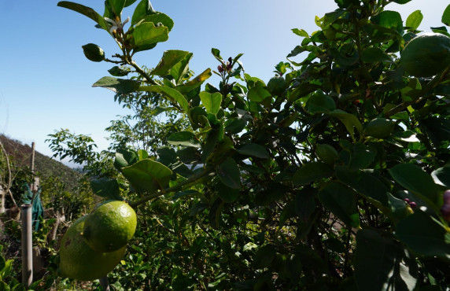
[INFO] the green lemon at (84, 256) span across (cm): 7
[INFO] the green lemon at (84, 256) depth (from camera) (cm): 42
[INFO] est. distance the glossy green leaf at (364, 184) to the green lemon at (84, 256) (cm): 37
